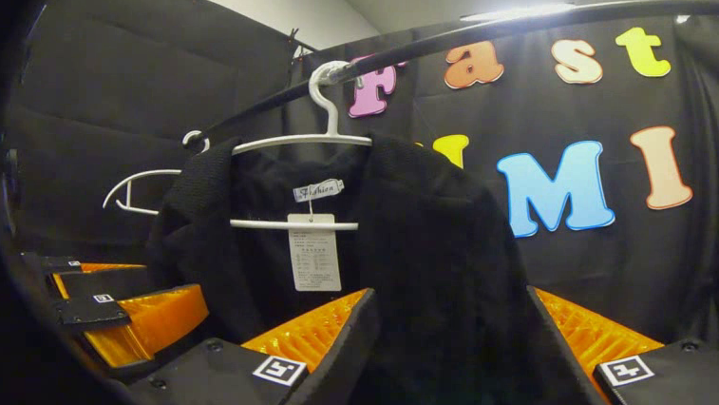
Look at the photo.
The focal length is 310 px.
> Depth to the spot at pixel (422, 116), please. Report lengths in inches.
41.2 in
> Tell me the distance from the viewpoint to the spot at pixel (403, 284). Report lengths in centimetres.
30.0 cm
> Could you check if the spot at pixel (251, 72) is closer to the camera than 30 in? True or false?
False
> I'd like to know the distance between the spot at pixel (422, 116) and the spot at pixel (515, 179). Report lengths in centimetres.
43.2 cm
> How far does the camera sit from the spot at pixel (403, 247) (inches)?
11.7 in
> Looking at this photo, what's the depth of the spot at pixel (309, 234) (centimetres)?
32.3 cm
